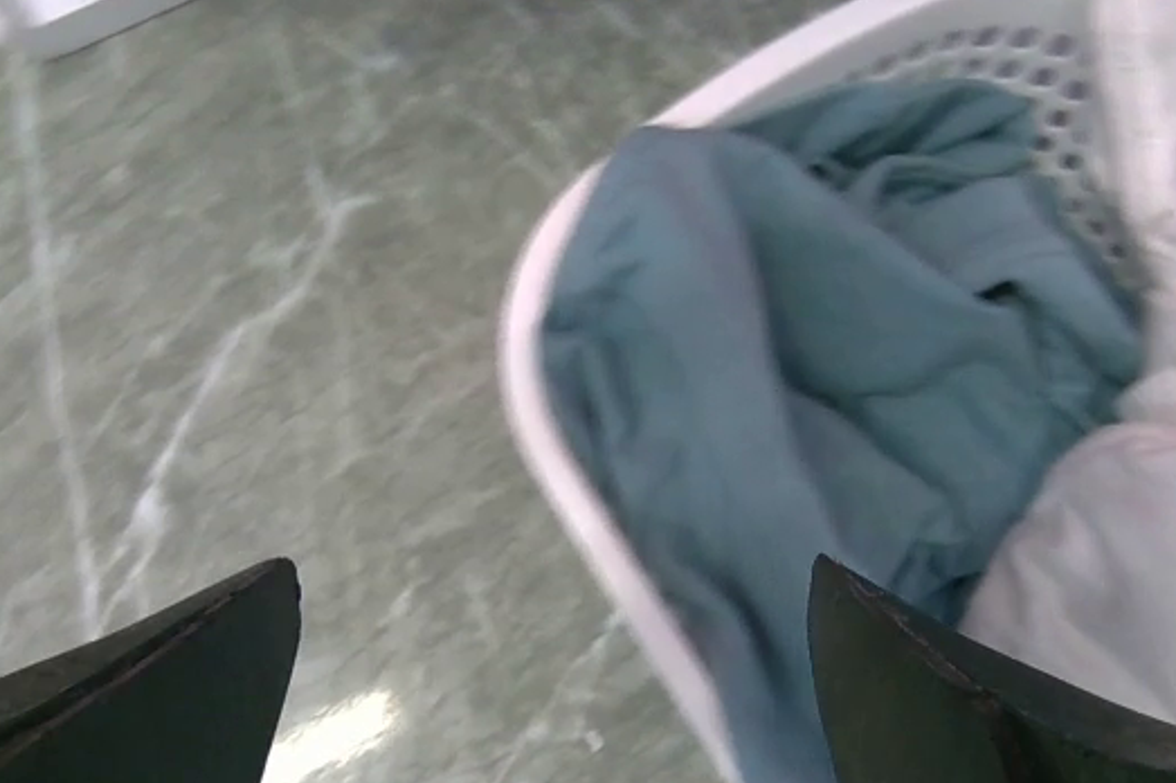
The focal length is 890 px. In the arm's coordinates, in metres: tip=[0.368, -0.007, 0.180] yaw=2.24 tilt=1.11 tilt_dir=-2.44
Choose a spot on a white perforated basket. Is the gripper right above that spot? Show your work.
White perforated basket: at (999, 19)
Going straight down, the gripper lands at: (603, 637)
Error right in the picture ≈ 0.127 m
Error up in the picture ≈ 0.184 m
Picture right, in the arm's axes = (cos(yaw), sin(yaw)) = (cos(2.24), sin(2.24)) = (-0.620, 0.784)
Picture up, in the arm's axes = (-sin(yaw), cos(yaw)) = (-0.784, -0.620)
Move = error right · picture right + error up · picture up = 0.127 · (-0.620, 0.784) + 0.184 · (-0.784, -0.620) = (-0.223, -0.015) m
Target = tip + move = (0.368, -0.007) + (-0.223, -0.015) = (0.145, -0.022) m
Length of the move = √((-0.223)² + (-0.015)²) = 0.224 m
Lined up (within 0.02 m)? 0.224 ≥ 0.02, so no
